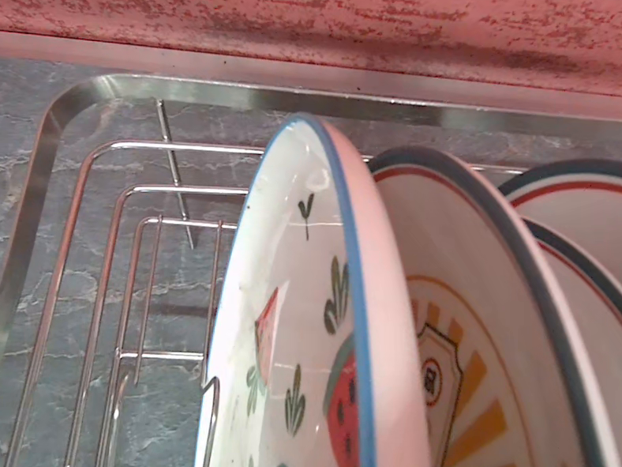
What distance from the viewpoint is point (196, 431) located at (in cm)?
26.8

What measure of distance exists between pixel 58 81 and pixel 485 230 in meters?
0.316

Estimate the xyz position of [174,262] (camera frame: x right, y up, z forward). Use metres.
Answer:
(-0.074, -0.014, 0.299)

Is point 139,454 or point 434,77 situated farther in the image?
point 434,77

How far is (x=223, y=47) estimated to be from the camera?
1.196 ft

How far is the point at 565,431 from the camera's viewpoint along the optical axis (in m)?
0.074

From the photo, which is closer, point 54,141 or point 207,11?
point 54,141

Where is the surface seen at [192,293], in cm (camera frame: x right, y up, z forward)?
(-6.2, -2.9, 29.3)

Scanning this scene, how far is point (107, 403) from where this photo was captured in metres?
0.270

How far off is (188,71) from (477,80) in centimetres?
19.8

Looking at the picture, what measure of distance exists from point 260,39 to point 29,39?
5.79 inches

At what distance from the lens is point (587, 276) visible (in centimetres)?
13.2

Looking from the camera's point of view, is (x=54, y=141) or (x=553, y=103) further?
(x=553, y=103)

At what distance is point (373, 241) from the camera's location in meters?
0.082

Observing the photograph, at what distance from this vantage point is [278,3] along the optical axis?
322 mm

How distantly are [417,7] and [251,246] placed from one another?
20.2 centimetres

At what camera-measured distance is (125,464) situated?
263 mm
